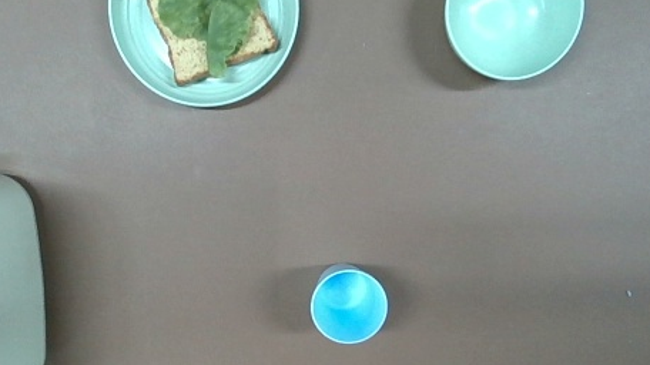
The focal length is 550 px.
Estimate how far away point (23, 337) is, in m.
0.579
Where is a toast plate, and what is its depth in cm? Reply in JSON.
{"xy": [136, 34], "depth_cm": 58.6}
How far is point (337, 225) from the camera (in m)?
0.629
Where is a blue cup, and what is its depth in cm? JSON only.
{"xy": [348, 305], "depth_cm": 62.3}
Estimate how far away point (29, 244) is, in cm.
59.7
